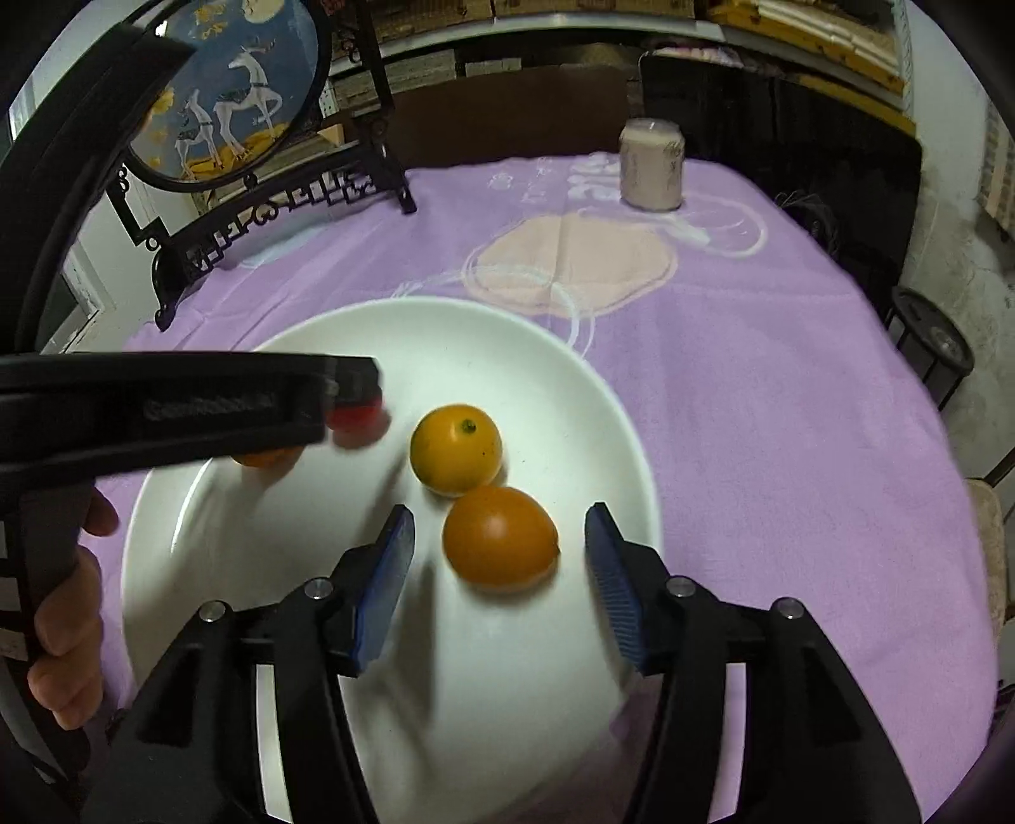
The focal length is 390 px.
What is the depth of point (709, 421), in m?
0.166
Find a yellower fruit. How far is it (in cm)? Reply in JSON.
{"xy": [455, 449], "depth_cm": 13.6}
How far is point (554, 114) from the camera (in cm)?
80.2
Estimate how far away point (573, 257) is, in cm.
27.5
